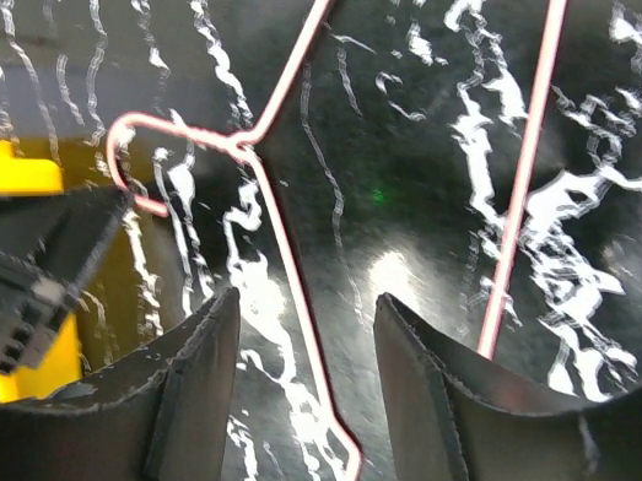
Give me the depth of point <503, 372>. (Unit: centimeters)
roughly 8.6cm
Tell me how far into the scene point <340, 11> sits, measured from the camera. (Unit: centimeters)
roughly 19.1cm
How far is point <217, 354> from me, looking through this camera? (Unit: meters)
roughly 0.115m
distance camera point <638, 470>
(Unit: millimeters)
roughly 36mm
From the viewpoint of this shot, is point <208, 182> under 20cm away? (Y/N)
N
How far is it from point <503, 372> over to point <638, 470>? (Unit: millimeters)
roughly 51mm
